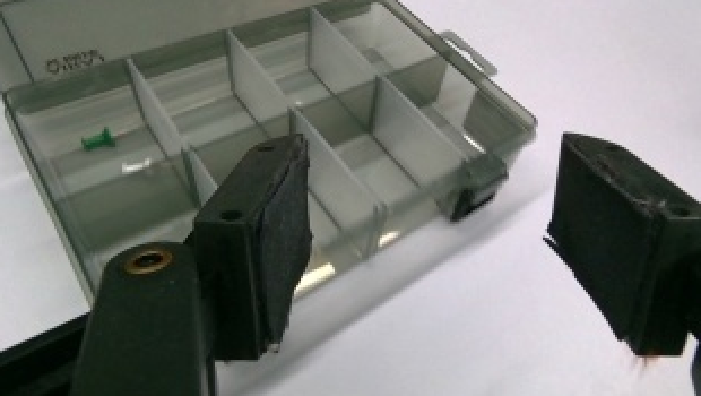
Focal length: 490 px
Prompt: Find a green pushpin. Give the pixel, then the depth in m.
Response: (98, 141), 0.25 m

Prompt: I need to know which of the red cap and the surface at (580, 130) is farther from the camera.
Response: There isn't a red cap in this view.

